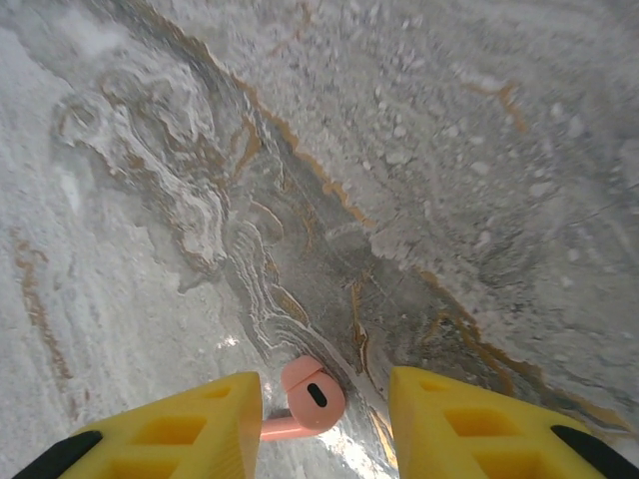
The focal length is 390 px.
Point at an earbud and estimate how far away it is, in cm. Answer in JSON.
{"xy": [316, 398], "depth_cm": 10.7}
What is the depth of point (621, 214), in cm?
9.4
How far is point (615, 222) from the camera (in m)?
0.094
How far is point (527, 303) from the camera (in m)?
0.100
